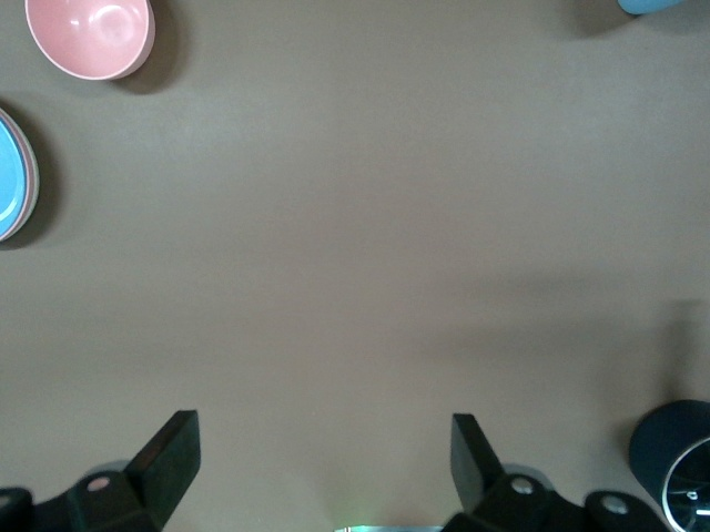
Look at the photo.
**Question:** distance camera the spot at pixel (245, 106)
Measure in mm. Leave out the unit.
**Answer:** 527

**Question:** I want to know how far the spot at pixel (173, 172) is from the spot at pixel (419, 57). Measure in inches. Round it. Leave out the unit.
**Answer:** 13

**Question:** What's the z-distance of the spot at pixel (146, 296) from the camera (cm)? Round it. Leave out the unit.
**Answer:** 59

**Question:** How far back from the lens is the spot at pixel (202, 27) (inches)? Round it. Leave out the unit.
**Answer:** 20

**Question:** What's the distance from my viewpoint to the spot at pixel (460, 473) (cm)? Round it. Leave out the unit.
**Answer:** 14

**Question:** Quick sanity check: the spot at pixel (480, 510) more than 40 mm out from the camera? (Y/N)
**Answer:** Y

